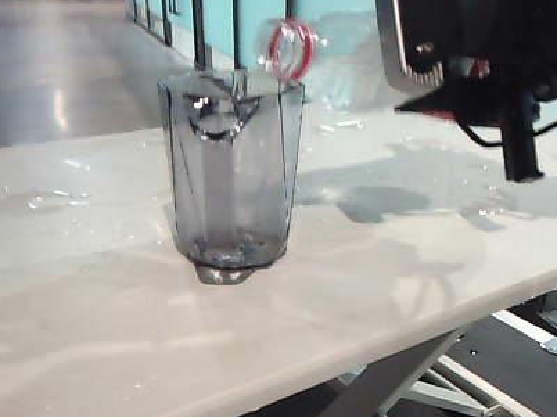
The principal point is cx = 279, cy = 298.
1. Compute the position of the mug relative to the camera in metres. Axis convention: x right, y down, z forward.
-0.026, -0.067, 0.334
